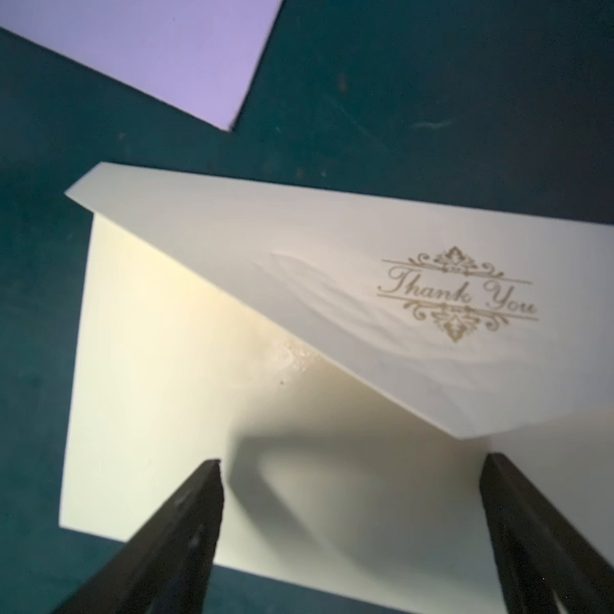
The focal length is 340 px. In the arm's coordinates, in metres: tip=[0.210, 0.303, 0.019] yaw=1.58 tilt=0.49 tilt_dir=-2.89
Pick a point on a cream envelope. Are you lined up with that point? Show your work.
Cream envelope: pixel (506, 321)
Going straight down, the gripper lands at: (365, 469)
Gap right in the image ≈ 0.039 m
Gap up in the image ≈ 0.043 m
Image right, in the arm's axes = (cos(yaw), sin(yaw)) = (cos(1.58), sin(1.58)) = (-0.009, 1.000)
Image up, in the arm's axes = (-sin(yaw), cos(yaw)) = (-1.000, -0.009)
Move = gap right × image right + gap up × image up = 0.039 × (-0.009, 1.000) + 0.043 × (-1.000, -0.009) = (-0.043, 0.039) m
Goal = tip + move = (0.210, 0.303) + (-0.043, 0.039) = (0.167, 0.342) m
Length of the move = √((-0.043)² + 0.039²) = 0.058 m
Lined up (within 0.02 m)? 0.058 ≥ 0.02, so no
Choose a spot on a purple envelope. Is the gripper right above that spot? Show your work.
Purple envelope: pixel (182, 49)
Going straight down, the gripper lands at: (365, 469)
Gap right in the image ≈ -0.058 m
Gap up in the image ≈ 0.121 m
Image right, in the arm's axes = (cos(yaw), sin(yaw)) = (cos(1.58), sin(1.58)) = (-0.009, 1.000)
Image up, in the arm's axes = (-sin(yaw), cos(yaw)) = (-1.000, -0.009)
Move = gap right × image right + gap up × image up = -0.058 × (-0.009, 1.000) + 0.121 × (-1.000, -0.009) = (-0.120, -0.059) m
Goal = tip + move = (0.210, 0.303) + (-0.120, -0.059) = (0.090, 0.244) m
Length of the move = √((-0.120)² + (-0.059)²) = 0.134 m
Lined up (within 0.02 m)? 0.134 ≥ 0.02, so no
